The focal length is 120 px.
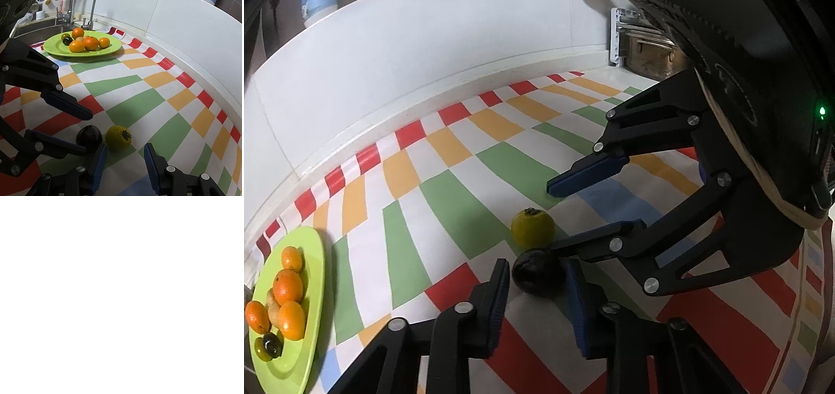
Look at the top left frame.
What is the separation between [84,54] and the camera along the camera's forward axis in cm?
23.8

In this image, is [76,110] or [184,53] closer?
[76,110]

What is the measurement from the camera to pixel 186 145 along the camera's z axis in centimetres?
15.5

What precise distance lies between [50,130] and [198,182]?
160mm

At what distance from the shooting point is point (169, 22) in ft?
0.957

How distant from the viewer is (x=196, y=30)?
9.51 inches

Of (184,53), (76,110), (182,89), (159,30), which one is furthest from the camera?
(159,30)

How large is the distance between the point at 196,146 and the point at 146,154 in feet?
0.382

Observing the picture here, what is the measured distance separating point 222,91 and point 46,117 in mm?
385

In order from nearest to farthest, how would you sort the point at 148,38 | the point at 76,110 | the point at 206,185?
the point at 206,185 → the point at 76,110 → the point at 148,38

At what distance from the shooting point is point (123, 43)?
0.389 m

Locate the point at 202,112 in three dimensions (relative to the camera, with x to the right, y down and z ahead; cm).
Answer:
(18.1, 2.6, 22.4)

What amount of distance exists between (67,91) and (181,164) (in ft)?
0.661

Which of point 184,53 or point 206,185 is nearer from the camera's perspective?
point 206,185

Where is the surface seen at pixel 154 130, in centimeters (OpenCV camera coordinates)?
(4.9, 4.6, 16.2)

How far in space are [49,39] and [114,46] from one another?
7.81 inches

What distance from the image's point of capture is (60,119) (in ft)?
0.464

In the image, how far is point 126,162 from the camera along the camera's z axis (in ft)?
0.397

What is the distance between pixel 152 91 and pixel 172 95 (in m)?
0.049

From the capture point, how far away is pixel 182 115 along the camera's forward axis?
20.0 centimetres

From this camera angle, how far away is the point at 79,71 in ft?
0.722

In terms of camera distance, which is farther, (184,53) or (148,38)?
(148,38)

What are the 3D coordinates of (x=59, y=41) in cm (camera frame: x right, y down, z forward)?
(-18.3, -17.6, 29.9)
